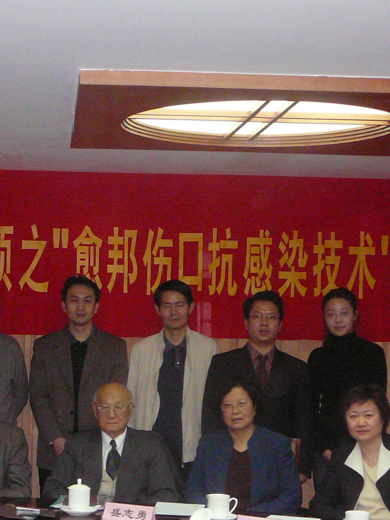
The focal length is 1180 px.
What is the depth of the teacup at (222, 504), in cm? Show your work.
Endpoints: (206, 505), (237, 505)
Physical size: about 11.7 cm
Apparent size = 237 - 206 = 31 px
Distance = focal length * physical size / apparent size = 1180 * 11.7 / 31 = 445.4 cm
